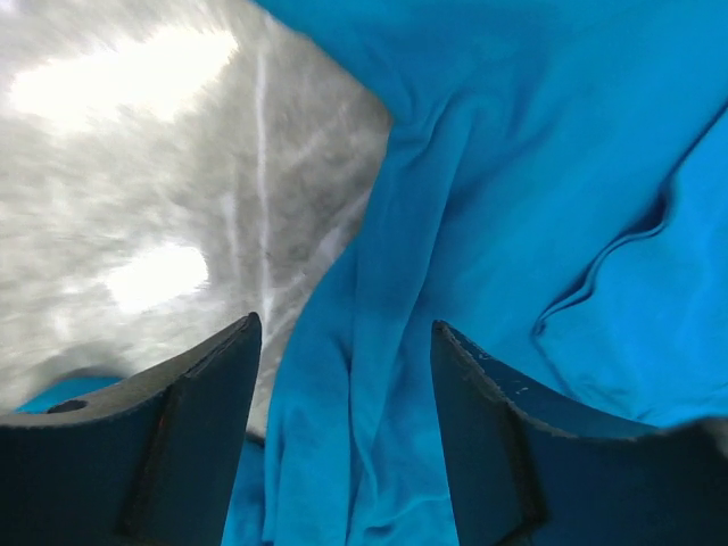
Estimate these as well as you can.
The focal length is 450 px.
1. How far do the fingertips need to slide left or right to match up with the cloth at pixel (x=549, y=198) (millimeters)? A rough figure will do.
right by 85 mm
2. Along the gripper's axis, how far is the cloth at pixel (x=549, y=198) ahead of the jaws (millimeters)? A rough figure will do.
66 mm
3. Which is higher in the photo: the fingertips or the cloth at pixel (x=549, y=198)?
the cloth at pixel (x=549, y=198)
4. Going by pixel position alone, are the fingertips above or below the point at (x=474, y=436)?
above
